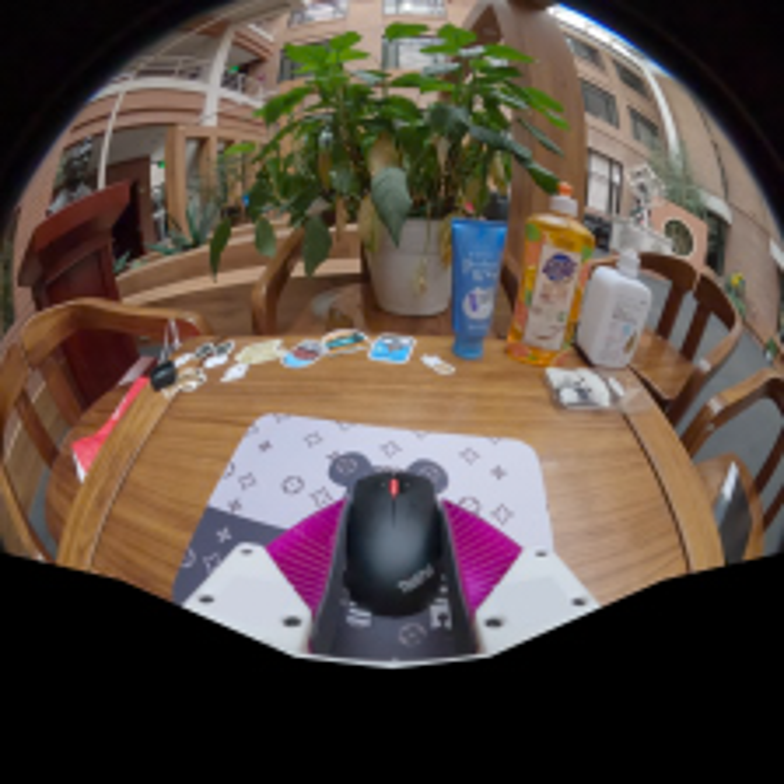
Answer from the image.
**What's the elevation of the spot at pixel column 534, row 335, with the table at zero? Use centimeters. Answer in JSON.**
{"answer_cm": 3.8}

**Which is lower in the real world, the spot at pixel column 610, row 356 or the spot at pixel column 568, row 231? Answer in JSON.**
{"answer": "spot at pixel column 610, row 356"}

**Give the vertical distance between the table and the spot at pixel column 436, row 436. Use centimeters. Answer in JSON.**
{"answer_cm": 0.0}

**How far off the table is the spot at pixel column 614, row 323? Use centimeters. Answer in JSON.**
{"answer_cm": 7.0}

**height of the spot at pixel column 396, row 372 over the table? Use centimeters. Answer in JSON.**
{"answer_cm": 0.0}

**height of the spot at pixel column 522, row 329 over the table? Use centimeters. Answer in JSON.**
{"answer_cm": 4.1}

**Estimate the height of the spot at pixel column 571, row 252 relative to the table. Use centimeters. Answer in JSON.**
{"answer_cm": 14.6}

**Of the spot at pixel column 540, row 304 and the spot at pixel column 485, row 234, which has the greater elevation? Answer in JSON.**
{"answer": "spot at pixel column 485, row 234"}

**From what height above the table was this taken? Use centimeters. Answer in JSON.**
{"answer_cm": 19.3}

